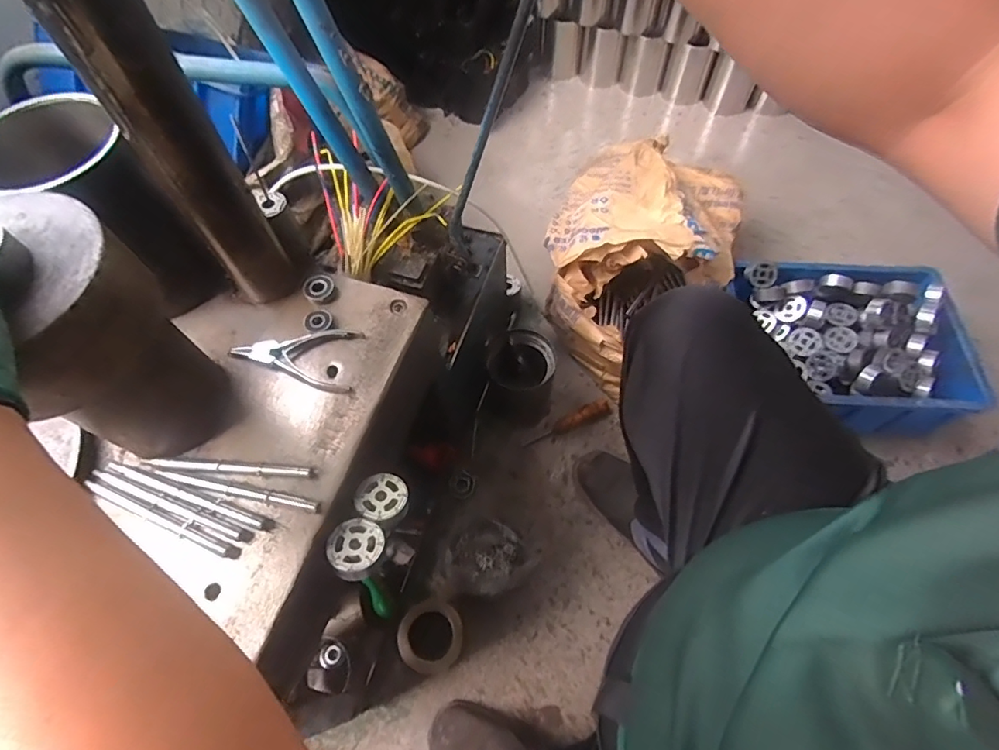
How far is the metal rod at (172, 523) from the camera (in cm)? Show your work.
Edge pixels: (86, 481), (239, 556)
Real size across the view: about 15.5 cm
Apparent size = sqrt((239 - 86)^2 + (556 - 481)^2) = 170 px
Focal length: about 510 px
Depth = focal length * real size / apparent size = 510 * 15.5 / 170 = 46.5 cm
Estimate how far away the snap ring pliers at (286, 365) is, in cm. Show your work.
Edge pixels: (230, 354), (363, 335)
Real size across the view: about 14.2 cm
Apparent size = sqrt((363 - 230)^2 + (354 - 335)^2) = 134 px
Depth = focal length * real size / apparent size = 510 * 14.2 / 134 = 54.0 cm
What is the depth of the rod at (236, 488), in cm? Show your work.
Edge pixels: (152, 470), (320, 509)
Real size across the view: about 16.0 cm
Apparent size = sqrt((320 - 152)^2 + (509 - 470)^2) = 172 px
Depth = focal length * real size / apparent size = 510 * 16.0 / 172 = 47.4 cm
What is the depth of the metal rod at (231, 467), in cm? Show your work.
Edge pixels: (143, 462), (317, 473)
Real size across the view: about 16.6 cm
Apparent size = sqrt((317 - 143)^2 + (473 - 462)^2) = 174 px
Depth = focal length * real size / apparent size = 510 * 16.6 / 174 = 48.7 cm
